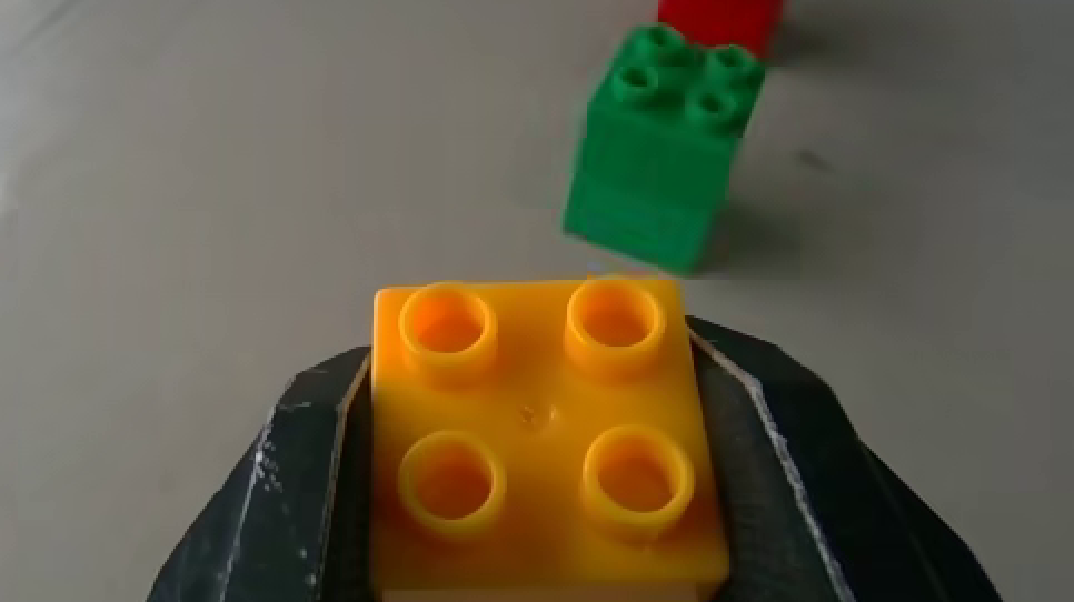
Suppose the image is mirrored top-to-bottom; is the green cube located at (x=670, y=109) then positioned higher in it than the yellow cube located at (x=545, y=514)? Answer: No.
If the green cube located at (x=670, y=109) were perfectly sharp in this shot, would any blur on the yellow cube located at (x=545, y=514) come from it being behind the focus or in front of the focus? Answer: In front of the focus.
